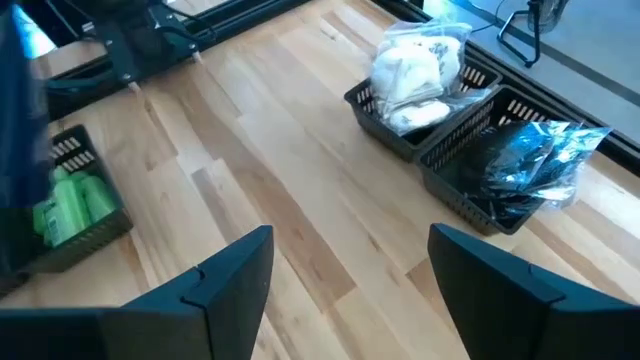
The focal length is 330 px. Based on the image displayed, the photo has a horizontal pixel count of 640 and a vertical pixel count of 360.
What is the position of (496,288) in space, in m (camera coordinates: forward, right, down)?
(0.071, 0.037, 0.024)

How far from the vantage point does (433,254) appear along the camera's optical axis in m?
0.10

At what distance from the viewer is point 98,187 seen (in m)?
0.37

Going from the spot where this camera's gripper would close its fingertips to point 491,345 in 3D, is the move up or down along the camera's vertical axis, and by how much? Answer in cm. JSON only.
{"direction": "down", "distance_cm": 1.9}

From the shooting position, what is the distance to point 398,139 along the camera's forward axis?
345 millimetres

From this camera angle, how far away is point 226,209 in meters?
0.38

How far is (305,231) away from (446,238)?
10.68 inches

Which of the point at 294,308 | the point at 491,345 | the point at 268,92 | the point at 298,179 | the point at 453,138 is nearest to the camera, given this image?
the point at 491,345

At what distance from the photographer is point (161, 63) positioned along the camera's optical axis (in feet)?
1.62

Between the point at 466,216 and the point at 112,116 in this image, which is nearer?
the point at 466,216

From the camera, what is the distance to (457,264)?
0.285ft

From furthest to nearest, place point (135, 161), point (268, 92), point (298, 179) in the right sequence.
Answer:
1. point (268, 92)
2. point (135, 161)
3. point (298, 179)

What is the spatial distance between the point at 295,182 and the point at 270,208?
0.04 meters

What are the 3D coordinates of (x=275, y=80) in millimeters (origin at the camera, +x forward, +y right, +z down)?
(483, -76, -149)

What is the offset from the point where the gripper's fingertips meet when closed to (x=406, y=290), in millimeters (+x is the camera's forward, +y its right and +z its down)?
(205, 67, 88)

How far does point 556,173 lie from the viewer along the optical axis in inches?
11.04

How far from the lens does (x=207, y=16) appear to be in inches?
21.83

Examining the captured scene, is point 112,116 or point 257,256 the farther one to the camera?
point 112,116

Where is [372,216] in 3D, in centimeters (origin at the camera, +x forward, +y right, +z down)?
(35.7, 5.1, 4.0)

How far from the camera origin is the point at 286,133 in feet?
1.41

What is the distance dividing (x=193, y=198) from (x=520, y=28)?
6.578 feet

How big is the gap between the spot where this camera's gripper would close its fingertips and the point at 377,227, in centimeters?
24.8

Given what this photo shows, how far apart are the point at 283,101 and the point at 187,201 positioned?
18.8 cm

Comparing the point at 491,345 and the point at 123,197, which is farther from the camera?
the point at 123,197

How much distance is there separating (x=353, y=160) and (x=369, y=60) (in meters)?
0.18

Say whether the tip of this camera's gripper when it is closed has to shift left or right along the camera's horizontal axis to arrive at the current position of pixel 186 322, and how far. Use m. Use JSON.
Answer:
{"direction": "left", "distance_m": 0.033}

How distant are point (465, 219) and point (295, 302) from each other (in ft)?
0.64
